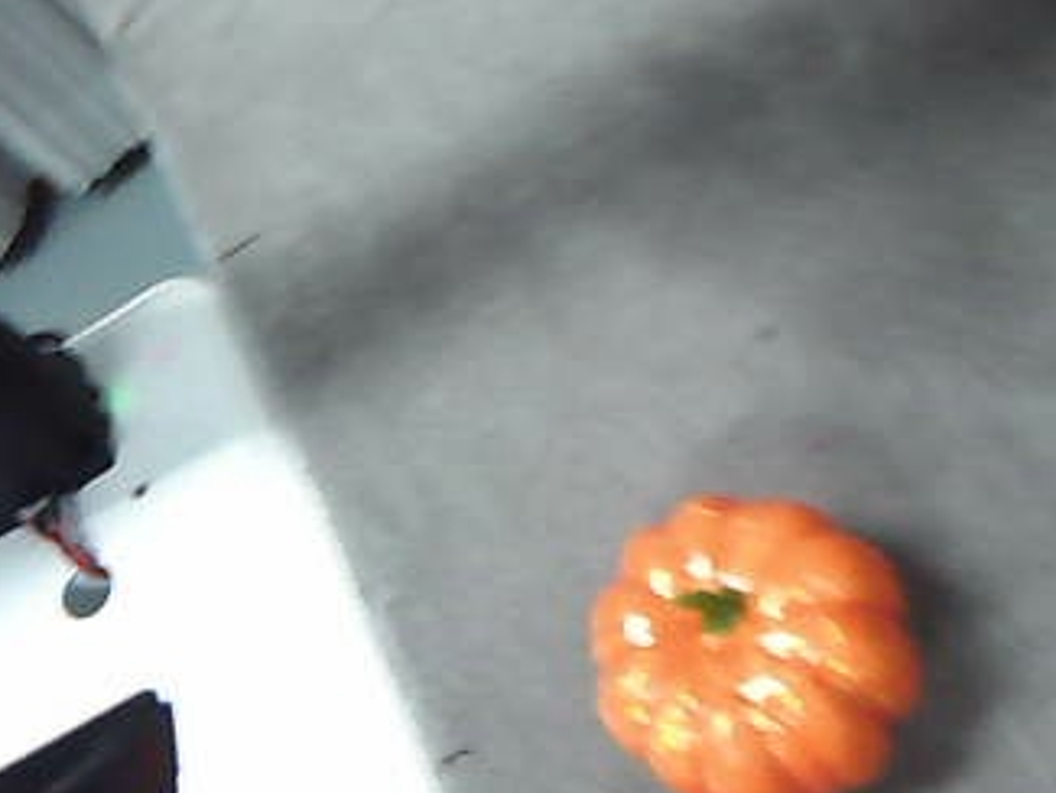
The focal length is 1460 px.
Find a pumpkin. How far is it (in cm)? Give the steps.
Pixel: (755, 654)
Opposite edges: (606, 588), (902, 721)
Span in the image = √((902 - 606)² + (721 - 588)²) = 325 px
True span ≈ 8.3 cm
Distance = focal length × true span / span in the image = 1460 × 8.3 / 325 = 37.3 cm
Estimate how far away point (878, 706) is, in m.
0.359
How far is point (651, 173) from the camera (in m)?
0.503
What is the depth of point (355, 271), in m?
0.527
